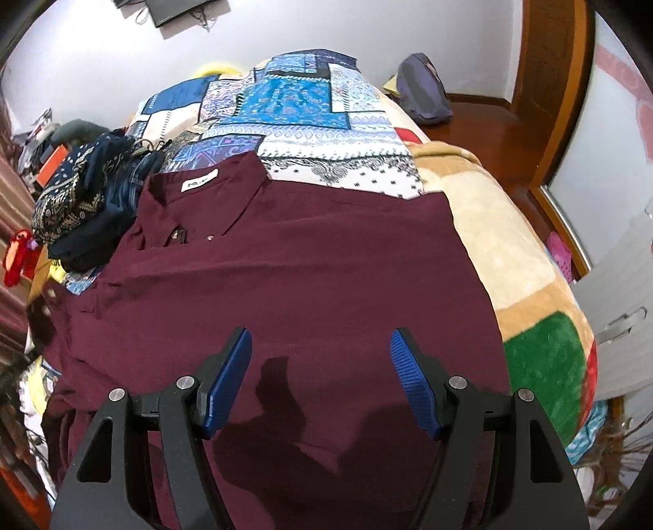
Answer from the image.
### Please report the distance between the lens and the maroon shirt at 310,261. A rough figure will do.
21 cm.

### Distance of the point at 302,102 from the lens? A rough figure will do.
47 cm.

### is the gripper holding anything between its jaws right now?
No, the jaws are open and nothing is held between them.

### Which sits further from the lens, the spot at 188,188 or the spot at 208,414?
The spot at 188,188.

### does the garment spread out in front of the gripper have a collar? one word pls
Yes

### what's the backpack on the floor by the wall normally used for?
It's used for carrying personal belongings on your back.

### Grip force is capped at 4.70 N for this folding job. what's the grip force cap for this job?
The grip force cap is 4.70 N.

